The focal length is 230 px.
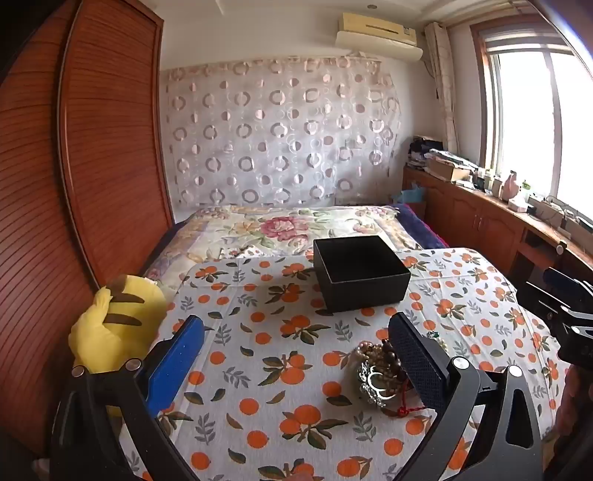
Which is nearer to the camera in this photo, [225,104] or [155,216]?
[155,216]

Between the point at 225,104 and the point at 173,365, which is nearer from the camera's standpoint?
the point at 173,365

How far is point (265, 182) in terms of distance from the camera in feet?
6.947

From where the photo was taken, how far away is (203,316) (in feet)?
1.052

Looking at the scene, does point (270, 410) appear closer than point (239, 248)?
Yes

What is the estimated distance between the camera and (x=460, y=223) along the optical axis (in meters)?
1.398

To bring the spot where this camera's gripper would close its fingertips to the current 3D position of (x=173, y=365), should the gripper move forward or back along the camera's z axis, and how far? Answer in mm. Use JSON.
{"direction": "back", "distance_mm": 59}

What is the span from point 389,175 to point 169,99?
236.2 centimetres

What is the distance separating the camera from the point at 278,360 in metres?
0.257

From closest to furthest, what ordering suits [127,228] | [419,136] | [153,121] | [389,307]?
[389,307]
[127,228]
[153,121]
[419,136]

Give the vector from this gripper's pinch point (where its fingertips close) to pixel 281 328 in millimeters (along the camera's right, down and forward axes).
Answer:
(-21, 72, 175)

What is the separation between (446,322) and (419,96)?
2500 millimetres

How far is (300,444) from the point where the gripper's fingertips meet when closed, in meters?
0.157

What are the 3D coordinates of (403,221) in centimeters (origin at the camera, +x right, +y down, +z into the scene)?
(68.4, -19.5, 132.7)

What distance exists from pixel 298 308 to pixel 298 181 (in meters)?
1.961

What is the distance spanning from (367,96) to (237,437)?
7.937ft

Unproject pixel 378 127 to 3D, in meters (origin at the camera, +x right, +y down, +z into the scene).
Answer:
(0.803, -1.210, 1.882)

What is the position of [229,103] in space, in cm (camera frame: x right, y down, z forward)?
(-61.7, -136.9, 171.3)

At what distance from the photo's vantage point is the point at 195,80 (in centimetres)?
154.4

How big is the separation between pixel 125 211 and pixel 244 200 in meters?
1.459

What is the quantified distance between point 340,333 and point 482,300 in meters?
0.288

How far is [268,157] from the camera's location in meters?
2.006

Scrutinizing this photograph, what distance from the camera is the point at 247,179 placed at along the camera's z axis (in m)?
2.088

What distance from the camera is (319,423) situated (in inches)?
7.27

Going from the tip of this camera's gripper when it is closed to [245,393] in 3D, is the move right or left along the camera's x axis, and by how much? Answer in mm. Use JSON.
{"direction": "left", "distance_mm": 56}

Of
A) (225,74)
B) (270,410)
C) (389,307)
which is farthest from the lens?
(225,74)

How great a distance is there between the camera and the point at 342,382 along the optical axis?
22.7 centimetres
